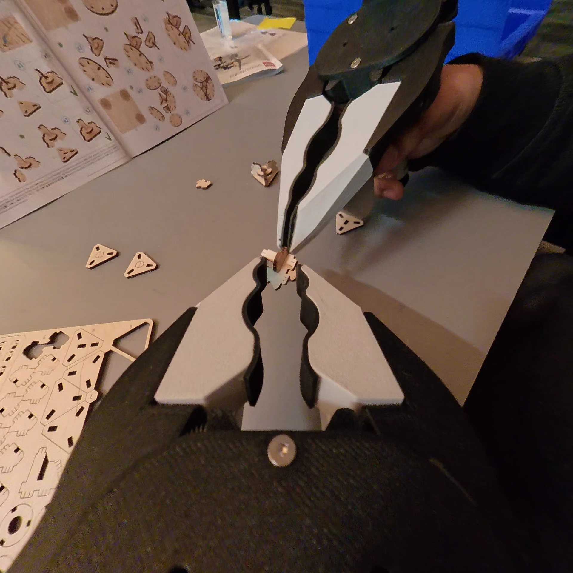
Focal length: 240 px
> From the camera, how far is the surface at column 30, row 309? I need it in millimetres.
Roughly 213 millimetres from the viewpoint.
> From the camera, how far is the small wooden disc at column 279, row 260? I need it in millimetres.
Roughly 145 millimetres from the viewpoint.
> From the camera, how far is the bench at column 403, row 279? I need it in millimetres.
Roughly 205 millimetres from the viewpoint.
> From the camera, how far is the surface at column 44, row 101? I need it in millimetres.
Roughly 260 millimetres from the viewpoint.
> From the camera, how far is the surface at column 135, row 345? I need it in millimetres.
Roughly 190 millimetres from the viewpoint.
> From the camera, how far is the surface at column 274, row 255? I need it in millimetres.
Roughly 150 millimetres from the viewpoint.
